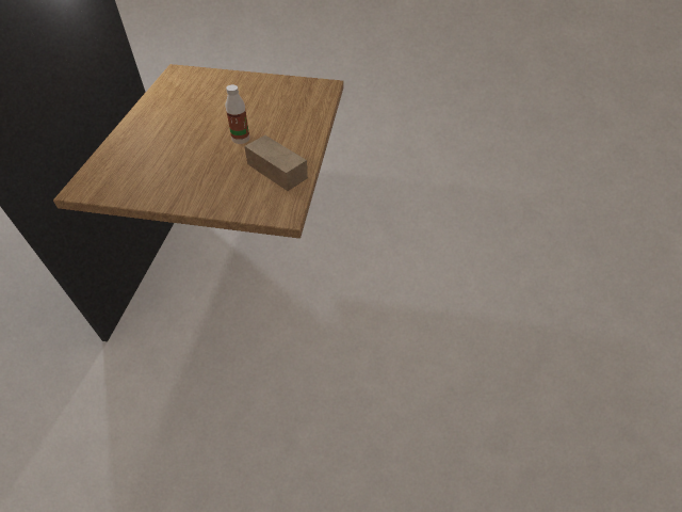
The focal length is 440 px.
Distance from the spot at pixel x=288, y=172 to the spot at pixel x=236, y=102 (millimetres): 260
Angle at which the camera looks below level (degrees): 49
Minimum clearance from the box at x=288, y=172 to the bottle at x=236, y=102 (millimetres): 81
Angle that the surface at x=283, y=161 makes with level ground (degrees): 0
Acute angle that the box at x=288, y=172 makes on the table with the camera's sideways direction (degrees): 43
